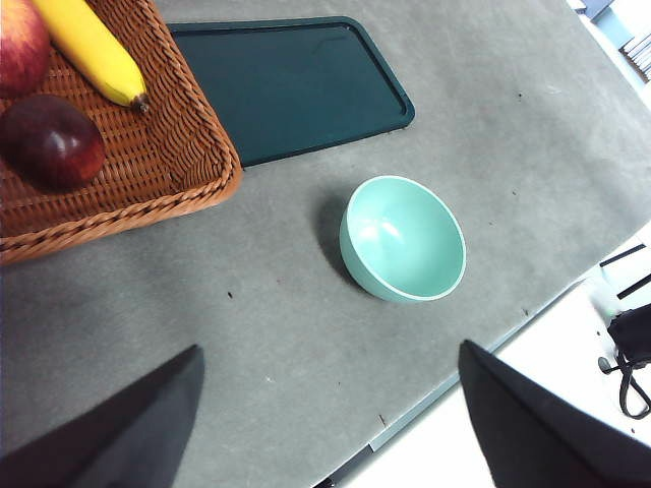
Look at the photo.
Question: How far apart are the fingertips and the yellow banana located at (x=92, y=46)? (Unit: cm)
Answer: about 34.1 cm

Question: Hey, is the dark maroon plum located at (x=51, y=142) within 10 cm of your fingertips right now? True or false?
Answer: false

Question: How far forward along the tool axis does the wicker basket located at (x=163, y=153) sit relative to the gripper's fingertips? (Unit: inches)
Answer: about 10.8 in

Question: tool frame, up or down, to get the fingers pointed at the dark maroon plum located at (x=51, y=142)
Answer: up

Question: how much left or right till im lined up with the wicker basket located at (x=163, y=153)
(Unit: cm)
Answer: 13.9 cm left

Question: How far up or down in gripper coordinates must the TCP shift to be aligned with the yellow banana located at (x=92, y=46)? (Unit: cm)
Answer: 8.9 cm up

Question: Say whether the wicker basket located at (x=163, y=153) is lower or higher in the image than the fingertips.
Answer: higher

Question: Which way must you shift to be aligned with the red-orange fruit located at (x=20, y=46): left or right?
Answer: left

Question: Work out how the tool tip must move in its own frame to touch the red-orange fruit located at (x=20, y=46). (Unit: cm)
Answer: 20.8 cm left, 8.7 cm up and 22.7 cm forward

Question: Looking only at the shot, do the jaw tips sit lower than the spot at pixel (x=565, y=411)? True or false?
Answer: false

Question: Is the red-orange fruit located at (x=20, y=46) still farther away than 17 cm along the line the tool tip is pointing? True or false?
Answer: true

